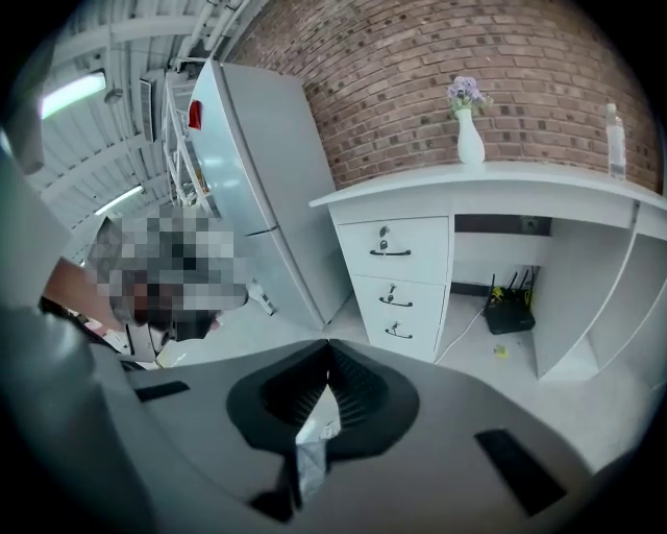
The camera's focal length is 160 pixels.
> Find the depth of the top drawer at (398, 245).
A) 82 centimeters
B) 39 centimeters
B)
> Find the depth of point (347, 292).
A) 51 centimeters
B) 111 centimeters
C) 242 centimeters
B)
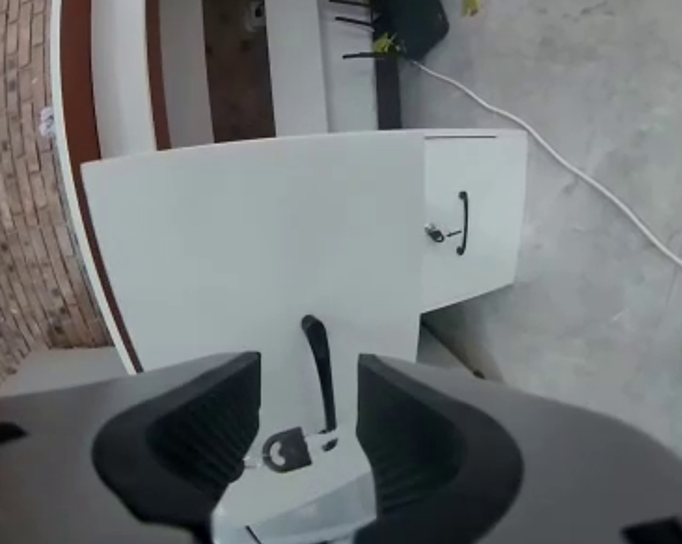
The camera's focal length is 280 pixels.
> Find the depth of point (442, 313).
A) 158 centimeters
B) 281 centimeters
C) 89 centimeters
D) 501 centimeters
C)
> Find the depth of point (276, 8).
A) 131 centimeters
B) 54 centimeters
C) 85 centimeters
B)
